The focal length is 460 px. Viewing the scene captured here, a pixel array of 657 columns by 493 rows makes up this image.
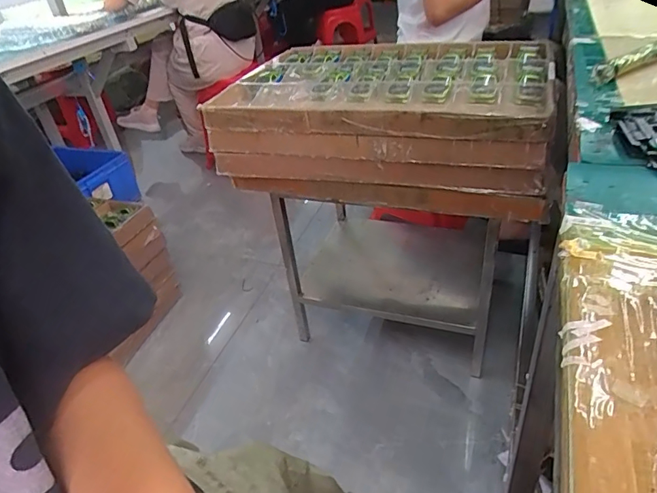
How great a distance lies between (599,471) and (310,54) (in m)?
1.102

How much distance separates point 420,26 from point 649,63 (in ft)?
2.812

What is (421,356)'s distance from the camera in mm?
1237

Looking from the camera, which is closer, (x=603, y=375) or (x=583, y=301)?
(x=603, y=375)

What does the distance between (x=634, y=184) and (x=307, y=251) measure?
4.229 feet

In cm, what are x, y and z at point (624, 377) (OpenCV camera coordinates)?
(13.6, 6.0, 21.3)

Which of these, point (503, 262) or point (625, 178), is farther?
point (503, 262)

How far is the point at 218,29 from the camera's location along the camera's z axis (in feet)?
5.544

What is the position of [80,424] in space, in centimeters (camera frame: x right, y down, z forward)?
(-12.4, 8.9, 23.2)

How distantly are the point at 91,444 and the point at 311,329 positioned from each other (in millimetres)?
1129

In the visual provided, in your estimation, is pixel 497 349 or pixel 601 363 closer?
pixel 601 363

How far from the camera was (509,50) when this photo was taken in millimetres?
1074

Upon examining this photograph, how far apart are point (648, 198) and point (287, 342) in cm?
109.8

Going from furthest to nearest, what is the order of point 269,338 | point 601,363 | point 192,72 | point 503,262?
point 192,72 > point 503,262 > point 269,338 > point 601,363

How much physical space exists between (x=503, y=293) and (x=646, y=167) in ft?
3.433

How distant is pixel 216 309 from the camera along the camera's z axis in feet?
4.832

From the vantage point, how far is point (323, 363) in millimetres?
1238

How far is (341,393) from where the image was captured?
116.7 centimetres

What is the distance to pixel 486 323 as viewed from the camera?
1.309 m

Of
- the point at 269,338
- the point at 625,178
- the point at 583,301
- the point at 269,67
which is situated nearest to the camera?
the point at 583,301

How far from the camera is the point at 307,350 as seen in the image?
1287mm

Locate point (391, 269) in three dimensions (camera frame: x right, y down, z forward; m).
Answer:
(0.189, 0.069, 1.378)

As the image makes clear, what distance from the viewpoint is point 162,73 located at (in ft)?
6.716
